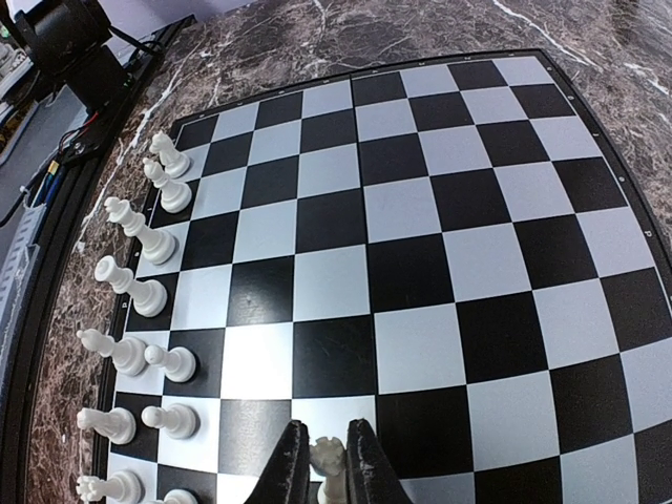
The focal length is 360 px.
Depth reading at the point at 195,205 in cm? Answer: 19.5 cm
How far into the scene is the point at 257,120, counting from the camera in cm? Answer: 22.0 cm
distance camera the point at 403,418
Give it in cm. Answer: 11.5 cm
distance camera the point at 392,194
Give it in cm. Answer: 16.2 cm
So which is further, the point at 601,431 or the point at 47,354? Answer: The point at 47,354
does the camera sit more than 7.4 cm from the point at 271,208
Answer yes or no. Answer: Yes
